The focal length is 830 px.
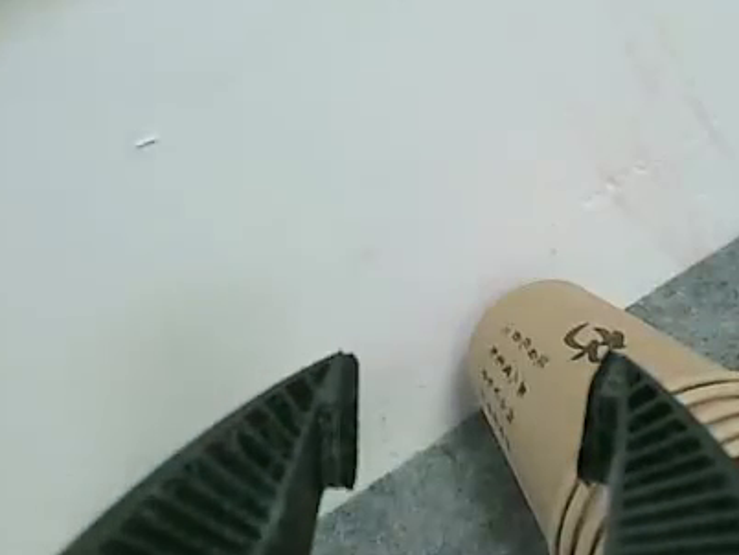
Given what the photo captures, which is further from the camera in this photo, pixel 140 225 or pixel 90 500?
pixel 90 500

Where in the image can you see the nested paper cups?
(546,375)

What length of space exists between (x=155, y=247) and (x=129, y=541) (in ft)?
0.575

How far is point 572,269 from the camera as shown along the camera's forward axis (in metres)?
0.244

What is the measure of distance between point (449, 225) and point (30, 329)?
0.441ft

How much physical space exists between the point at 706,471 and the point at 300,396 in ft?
0.177

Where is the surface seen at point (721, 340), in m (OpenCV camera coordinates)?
(0.088, 0.016, 0.205)

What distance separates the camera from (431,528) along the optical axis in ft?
0.701

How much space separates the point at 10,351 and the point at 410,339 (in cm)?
12.2

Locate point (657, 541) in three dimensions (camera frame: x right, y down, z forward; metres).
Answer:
(0.030, 0.028, 0.089)

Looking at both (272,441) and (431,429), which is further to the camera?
(431,429)

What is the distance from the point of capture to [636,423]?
0.107m

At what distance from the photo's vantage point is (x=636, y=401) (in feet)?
0.366

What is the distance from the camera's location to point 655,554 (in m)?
0.087

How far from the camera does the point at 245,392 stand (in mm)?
282

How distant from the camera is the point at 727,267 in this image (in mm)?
215

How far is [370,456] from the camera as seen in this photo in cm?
23.6
